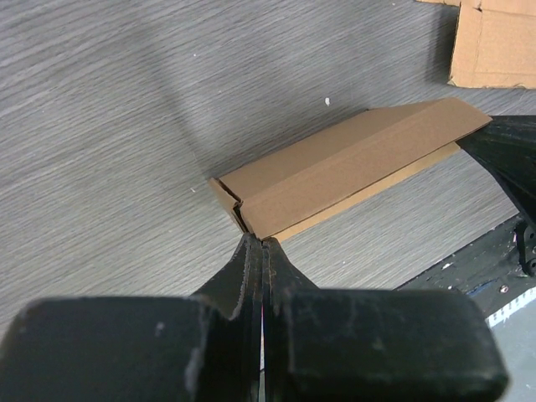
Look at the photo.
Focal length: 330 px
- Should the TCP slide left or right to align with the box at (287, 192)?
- The box at (287, 192) lies to the gripper's right.
